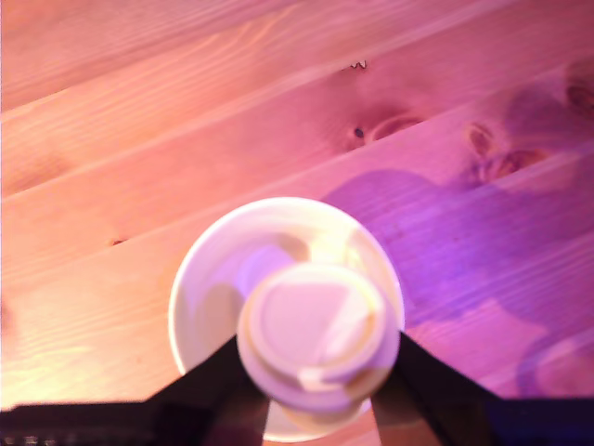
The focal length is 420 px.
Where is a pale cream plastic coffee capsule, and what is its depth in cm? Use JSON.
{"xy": [318, 338], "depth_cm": 8.2}
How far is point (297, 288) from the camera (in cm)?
9.0
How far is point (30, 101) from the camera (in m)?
0.234
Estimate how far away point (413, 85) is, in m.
0.240
